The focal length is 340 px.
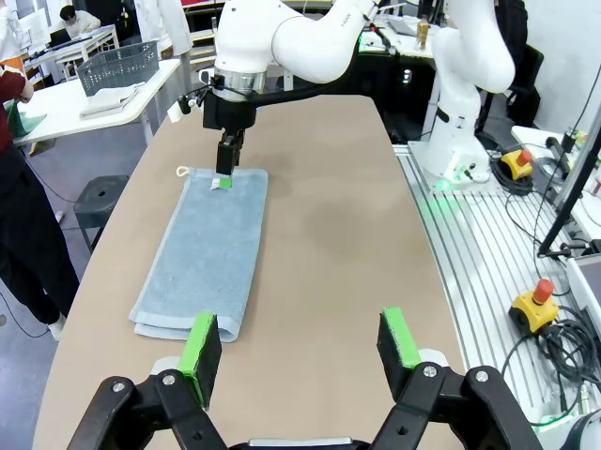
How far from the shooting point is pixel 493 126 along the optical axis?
8.975 feet

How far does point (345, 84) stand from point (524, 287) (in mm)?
1624

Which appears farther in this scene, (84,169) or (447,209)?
(84,169)

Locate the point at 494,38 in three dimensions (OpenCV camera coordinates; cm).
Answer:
(40.4, -39.9, 54.2)

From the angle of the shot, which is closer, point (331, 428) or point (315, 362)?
point (331, 428)

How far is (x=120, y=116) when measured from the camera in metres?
0.945

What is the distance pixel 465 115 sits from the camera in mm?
752

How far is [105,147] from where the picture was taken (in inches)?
97.04

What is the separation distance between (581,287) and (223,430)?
0.768 m

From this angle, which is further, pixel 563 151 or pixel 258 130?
pixel 563 151

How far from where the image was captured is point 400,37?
182.9 cm

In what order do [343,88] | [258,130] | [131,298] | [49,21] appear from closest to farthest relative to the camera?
[131,298], [258,130], [343,88], [49,21]

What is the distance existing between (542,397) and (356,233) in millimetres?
484

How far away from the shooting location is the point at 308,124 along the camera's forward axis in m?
0.831

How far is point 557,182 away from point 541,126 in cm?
243.7

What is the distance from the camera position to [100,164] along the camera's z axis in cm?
230.0

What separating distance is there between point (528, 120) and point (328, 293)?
3321 mm

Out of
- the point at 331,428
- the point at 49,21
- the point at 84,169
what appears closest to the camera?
the point at 331,428

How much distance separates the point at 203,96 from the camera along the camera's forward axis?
0.534 m

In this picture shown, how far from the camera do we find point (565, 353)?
51.2 cm

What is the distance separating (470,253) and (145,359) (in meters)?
0.687

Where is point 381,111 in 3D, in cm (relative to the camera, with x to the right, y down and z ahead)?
(53.2, -77.3, 205.5)

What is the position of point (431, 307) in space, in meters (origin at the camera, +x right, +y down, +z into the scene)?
(0.196, 0.111, 0.470)
